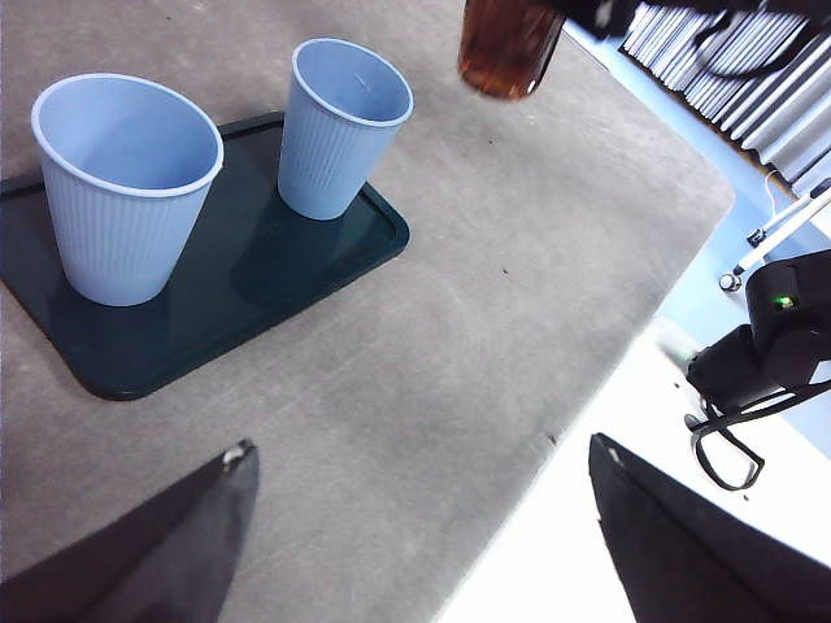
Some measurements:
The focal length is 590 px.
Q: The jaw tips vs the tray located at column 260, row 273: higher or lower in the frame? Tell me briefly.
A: The jaw tips are lower in the frame.
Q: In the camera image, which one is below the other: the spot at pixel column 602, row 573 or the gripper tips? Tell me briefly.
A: The spot at pixel column 602, row 573 appears below the gripper tips in the camera image.
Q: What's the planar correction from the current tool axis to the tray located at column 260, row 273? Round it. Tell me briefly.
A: Move 0.11 meters to the left and 0.05 meters down.
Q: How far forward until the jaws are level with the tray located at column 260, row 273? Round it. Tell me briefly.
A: Around 0.29 meters to go.
